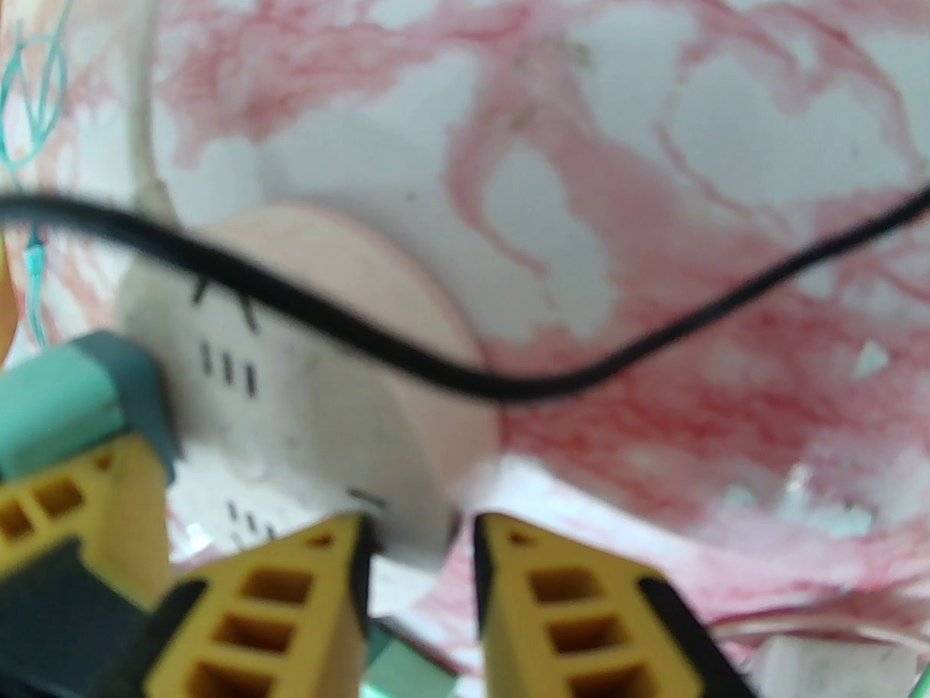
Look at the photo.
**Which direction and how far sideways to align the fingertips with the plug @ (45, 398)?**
Just about 78 millimeters to the left.

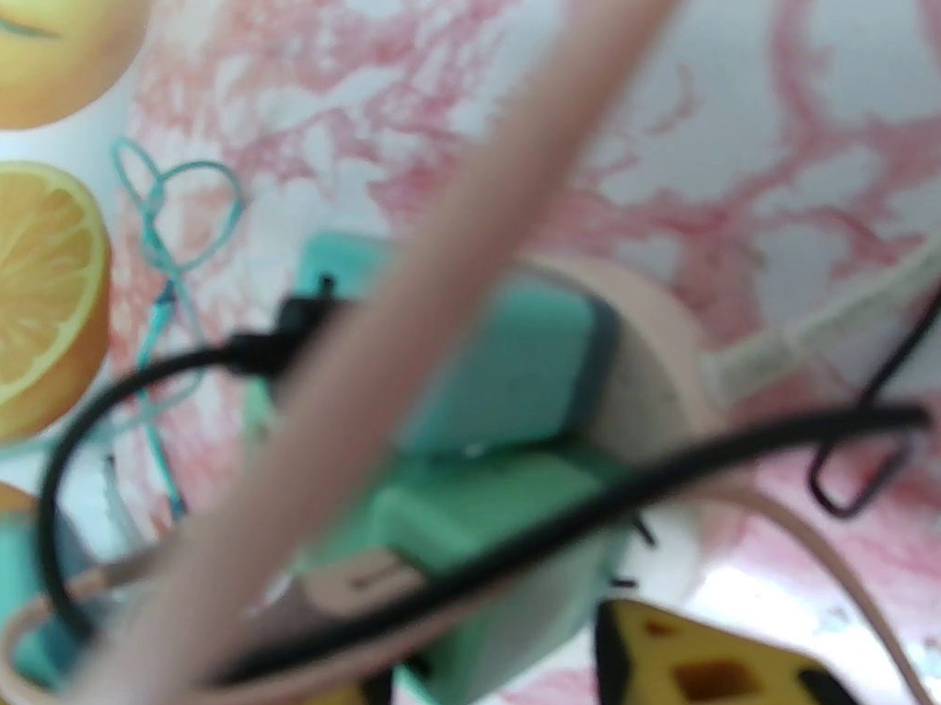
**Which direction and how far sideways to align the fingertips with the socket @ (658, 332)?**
Just about 29 millimeters to the right.

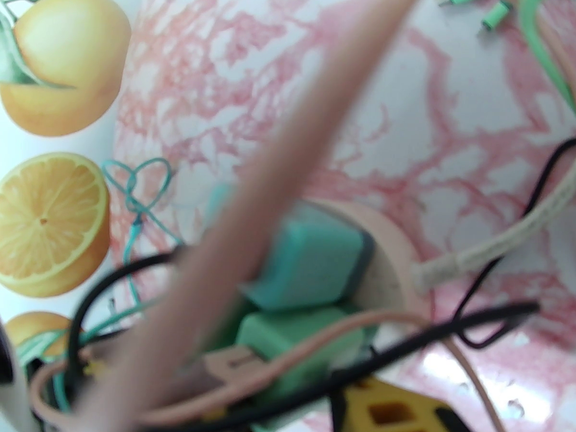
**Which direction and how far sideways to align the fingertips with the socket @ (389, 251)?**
Just about 35 millimeters to the right.

